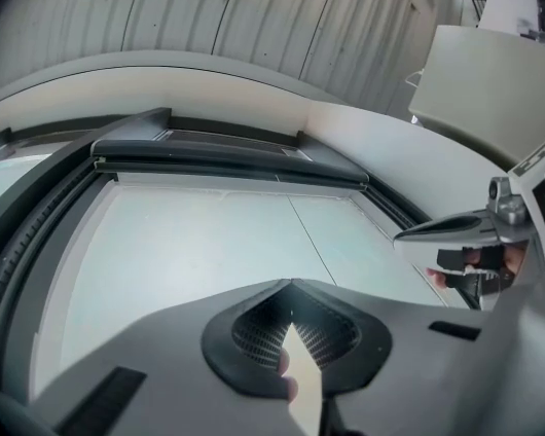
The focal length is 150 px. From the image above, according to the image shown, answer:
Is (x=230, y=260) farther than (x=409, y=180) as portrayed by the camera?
No

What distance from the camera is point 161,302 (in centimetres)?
16.8

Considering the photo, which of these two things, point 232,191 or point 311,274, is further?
point 232,191

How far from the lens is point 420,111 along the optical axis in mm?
318

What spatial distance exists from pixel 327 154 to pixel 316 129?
290 mm

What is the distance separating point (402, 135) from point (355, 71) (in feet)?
4.18

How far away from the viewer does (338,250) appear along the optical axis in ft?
1.06

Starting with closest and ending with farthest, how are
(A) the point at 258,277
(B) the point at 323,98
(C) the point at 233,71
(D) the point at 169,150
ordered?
(A) the point at 258,277 < (D) the point at 169,150 < (C) the point at 233,71 < (B) the point at 323,98

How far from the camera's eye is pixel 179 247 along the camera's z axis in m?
0.24

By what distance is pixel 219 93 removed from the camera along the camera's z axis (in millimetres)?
747

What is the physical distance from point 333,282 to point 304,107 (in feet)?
3.69

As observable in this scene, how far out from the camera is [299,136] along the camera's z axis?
3.395 ft

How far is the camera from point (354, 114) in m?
0.60

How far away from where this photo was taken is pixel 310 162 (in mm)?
419

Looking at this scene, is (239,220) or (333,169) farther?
(333,169)

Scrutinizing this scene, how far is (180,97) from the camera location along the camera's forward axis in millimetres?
693

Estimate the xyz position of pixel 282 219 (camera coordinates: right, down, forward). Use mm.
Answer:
(23, 4, 363)

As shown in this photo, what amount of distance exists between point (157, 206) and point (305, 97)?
1.12 m

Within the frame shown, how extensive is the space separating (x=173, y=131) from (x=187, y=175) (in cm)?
71.8

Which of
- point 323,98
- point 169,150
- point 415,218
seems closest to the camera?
point 169,150

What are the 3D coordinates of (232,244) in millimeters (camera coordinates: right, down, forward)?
(-71, 47, 274)

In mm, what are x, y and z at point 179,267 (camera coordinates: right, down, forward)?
(-139, 75, 213)

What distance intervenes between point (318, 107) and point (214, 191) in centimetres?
93.8
